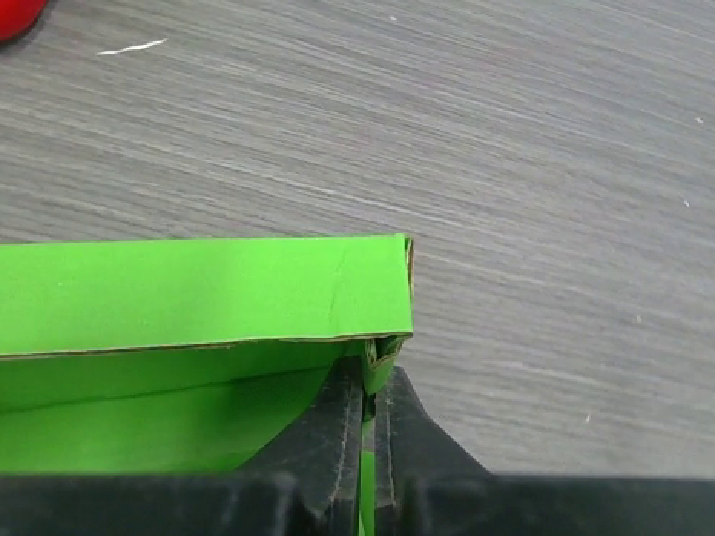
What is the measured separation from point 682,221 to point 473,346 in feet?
0.394

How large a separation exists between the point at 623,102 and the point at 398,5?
11.5cm

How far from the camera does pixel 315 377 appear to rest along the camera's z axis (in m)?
0.165

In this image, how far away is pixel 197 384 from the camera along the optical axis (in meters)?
0.166

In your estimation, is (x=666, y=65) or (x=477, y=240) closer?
(x=477, y=240)

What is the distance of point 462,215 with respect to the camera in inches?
8.92

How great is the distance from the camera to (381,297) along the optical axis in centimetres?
10.4

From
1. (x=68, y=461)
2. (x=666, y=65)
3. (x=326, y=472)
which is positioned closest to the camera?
(x=326, y=472)

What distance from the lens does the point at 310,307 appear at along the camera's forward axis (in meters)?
0.101

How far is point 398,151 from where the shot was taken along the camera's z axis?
0.776 feet

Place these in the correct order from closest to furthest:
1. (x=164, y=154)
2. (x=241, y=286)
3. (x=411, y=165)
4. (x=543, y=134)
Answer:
(x=241, y=286), (x=164, y=154), (x=411, y=165), (x=543, y=134)

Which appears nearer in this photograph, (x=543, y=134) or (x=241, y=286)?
(x=241, y=286)

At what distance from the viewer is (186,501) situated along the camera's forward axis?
34 mm

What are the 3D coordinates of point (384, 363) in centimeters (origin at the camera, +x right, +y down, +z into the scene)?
(0.5, 1.9, 11.9)

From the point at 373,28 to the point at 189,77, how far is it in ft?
0.282

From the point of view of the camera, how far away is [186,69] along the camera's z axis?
0.770 ft

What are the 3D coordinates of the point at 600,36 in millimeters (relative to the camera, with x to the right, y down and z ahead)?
(123, -117, 305)

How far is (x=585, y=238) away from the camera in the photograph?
234 mm

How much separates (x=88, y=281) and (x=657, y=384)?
18.9 cm

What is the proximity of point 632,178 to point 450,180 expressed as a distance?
8.6 cm

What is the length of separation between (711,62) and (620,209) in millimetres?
134

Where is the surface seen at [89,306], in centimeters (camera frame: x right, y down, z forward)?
(-4.2, 0.6, 9.5)

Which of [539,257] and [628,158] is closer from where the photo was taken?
[539,257]
